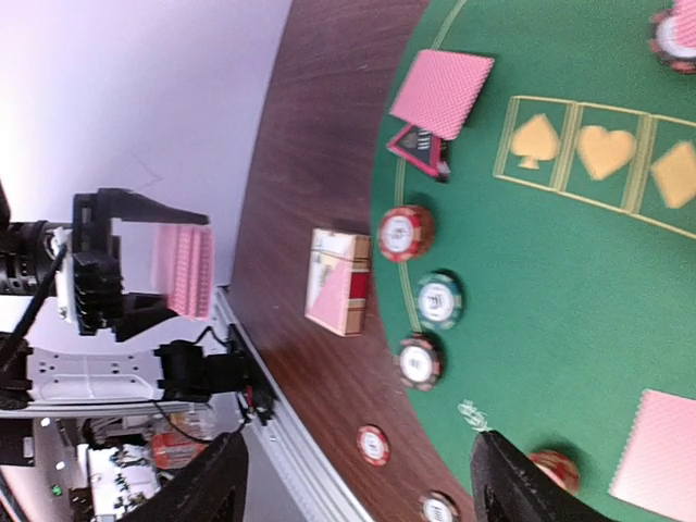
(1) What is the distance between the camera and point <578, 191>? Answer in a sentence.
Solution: The depth is 0.18 metres.
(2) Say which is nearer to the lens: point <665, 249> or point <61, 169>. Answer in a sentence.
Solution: Point <665, 249> is nearer.
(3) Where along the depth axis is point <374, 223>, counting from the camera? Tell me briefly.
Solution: Maybe 0.32 metres.
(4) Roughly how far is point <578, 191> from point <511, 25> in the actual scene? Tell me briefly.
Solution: Around 0.13 metres, point to point.
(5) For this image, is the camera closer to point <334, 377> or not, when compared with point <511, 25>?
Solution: no
